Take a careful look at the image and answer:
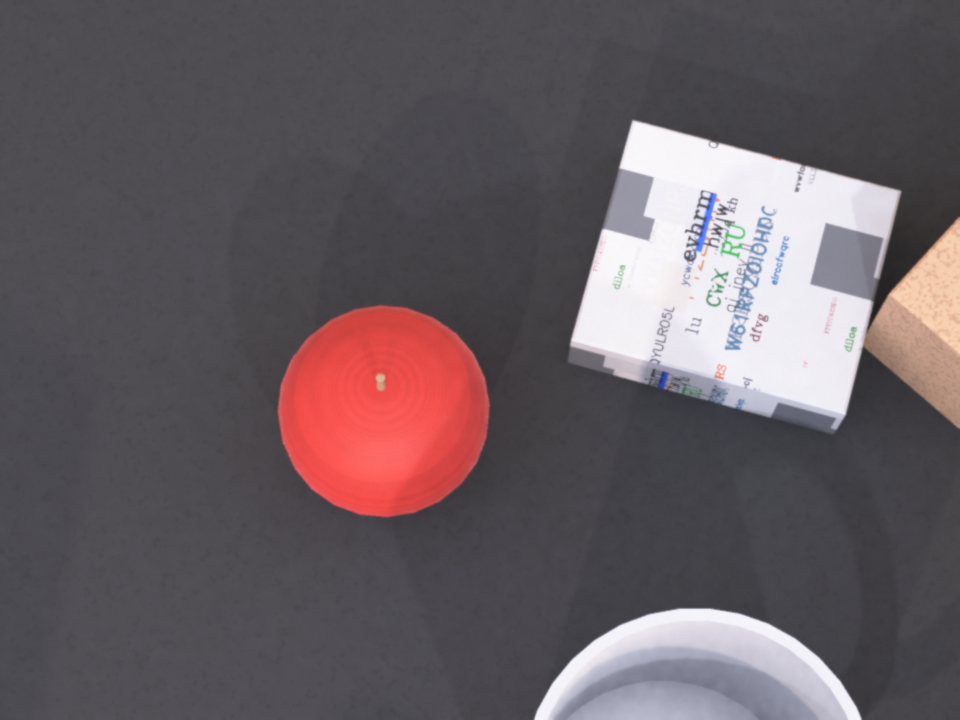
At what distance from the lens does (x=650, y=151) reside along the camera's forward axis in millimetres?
770

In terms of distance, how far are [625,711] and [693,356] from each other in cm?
10.6

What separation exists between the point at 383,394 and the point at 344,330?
25 mm

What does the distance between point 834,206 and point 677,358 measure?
2.64 inches

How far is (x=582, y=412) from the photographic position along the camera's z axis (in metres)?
0.776

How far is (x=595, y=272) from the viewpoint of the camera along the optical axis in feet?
2.493

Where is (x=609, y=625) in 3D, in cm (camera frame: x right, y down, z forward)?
(3.8, 7.9, 76.0)

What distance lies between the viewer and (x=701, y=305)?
2.486 ft

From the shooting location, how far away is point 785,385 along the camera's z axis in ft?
2.466

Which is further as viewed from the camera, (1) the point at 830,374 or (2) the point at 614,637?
(1) the point at 830,374

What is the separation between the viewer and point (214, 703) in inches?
29.63

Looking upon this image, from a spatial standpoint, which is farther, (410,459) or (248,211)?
(248,211)

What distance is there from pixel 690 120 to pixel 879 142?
0.059 meters

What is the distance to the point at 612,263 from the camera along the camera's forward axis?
2.496 feet

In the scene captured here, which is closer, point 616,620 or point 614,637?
point 614,637

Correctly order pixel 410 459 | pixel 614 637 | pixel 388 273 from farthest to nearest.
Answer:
pixel 388 273 > pixel 410 459 > pixel 614 637

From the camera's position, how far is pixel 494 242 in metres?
0.790

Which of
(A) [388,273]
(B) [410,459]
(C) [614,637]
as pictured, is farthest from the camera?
(A) [388,273]

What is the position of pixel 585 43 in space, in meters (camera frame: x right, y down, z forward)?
(0.033, -0.099, 0.807)

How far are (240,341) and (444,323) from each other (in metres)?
0.062

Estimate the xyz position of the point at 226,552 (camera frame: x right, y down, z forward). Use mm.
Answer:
(-75, 57, 764)

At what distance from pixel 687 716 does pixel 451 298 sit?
146 millimetres

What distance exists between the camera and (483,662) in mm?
757
